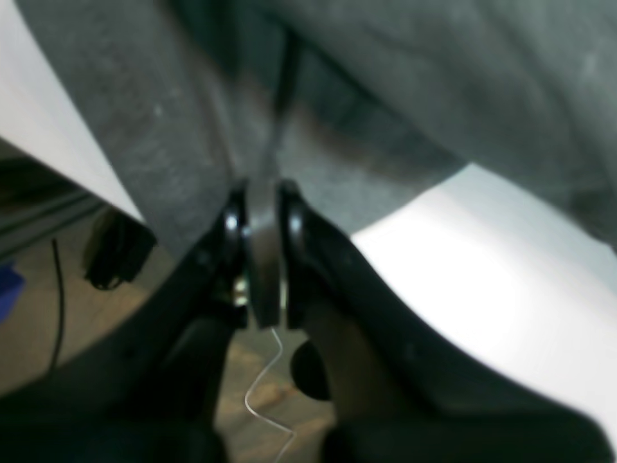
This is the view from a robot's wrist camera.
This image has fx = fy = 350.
Of the spot at pixel (x=43, y=316) and the spot at pixel (x=346, y=343), the one in front from the camera's view is the spot at pixel (x=346, y=343).
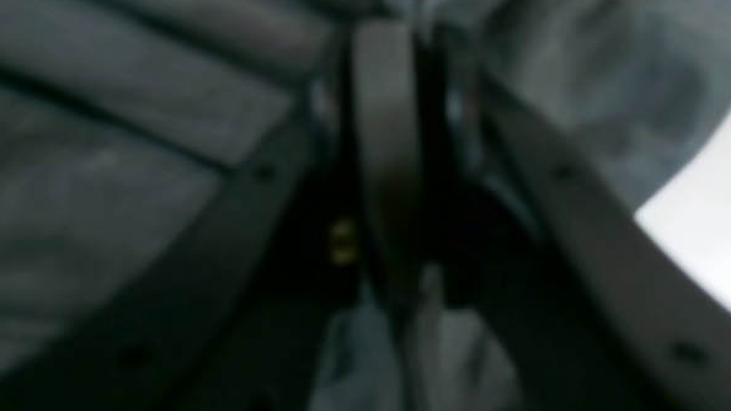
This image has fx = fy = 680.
Of the spot at pixel (x=295, y=179) and the spot at pixel (x=687, y=164), the one in front from the camera's view is the spot at pixel (x=295, y=179).
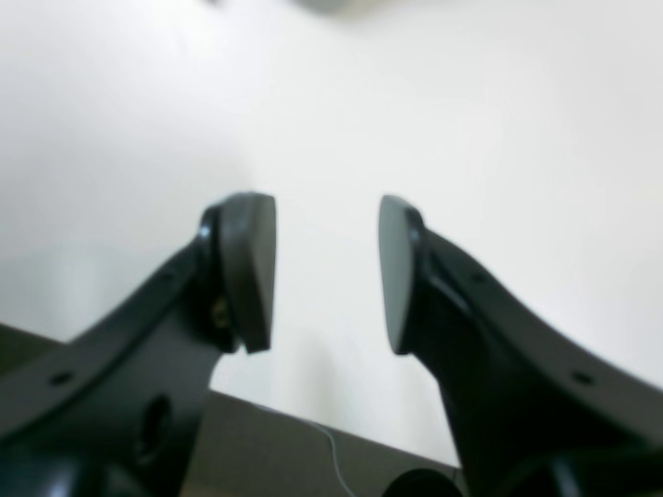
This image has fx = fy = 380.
Of the spot at pixel (x=242, y=435) and the spot at pixel (x=94, y=30), the one in front from the camera's view is the spot at pixel (x=94, y=30).
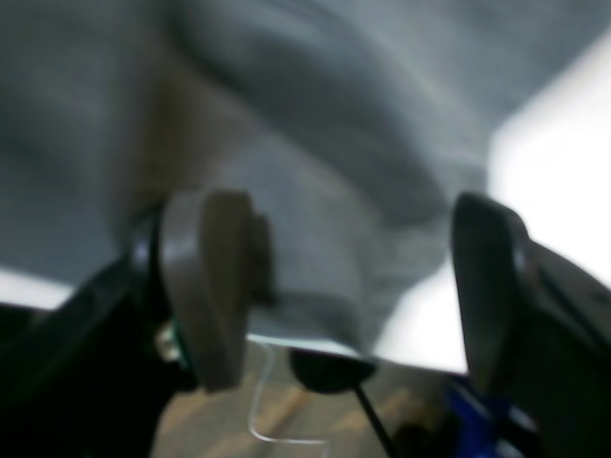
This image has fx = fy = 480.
Of the spot at pixel (x=597, y=240) and the spot at pixel (x=206, y=88), the one in front from the camera's view is the spot at pixel (x=206, y=88).
